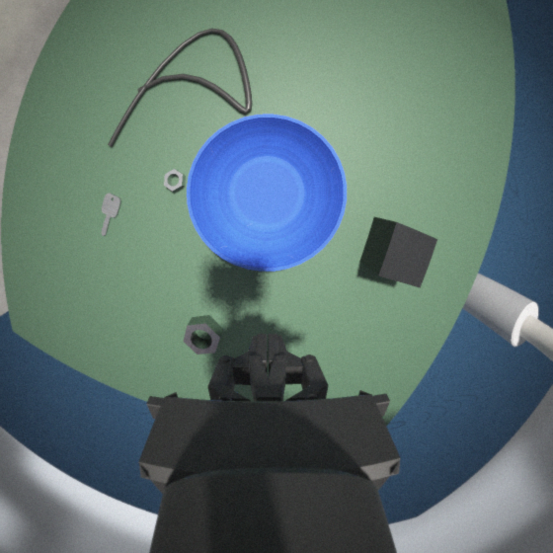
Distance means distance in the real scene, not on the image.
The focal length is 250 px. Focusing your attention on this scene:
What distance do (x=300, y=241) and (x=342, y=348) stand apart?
14.9 centimetres

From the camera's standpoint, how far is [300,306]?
0.273 meters

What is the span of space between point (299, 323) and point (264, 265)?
0.095m

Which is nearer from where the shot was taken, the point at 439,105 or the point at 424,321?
the point at 439,105

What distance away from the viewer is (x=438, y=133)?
0.699ft

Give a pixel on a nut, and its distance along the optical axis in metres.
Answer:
(199, 342), 0.274 metres

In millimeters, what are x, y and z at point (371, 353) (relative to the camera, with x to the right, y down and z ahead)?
(124, 99, 297)

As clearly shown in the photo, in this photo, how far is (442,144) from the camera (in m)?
0.217

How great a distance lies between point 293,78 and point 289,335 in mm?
282

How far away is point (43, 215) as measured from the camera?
22.5 cm

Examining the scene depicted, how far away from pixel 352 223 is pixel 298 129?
10.9cm

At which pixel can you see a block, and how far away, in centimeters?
(398, 252), 20.4 centimeters

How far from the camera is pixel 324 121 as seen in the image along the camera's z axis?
0.697ft

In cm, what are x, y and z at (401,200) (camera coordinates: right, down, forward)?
(13.5, -8.2, 23.9)

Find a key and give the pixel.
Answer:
[110, 209]

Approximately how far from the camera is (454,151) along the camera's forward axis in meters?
0.219

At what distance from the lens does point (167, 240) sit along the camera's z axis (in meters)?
0.245

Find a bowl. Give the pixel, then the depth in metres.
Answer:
(267, 193), 0.231 metres

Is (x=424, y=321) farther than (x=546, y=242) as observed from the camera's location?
No

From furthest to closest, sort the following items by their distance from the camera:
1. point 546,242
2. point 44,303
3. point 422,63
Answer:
point 546,242, point 44,303, point 422,63

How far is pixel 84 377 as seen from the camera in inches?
51.14
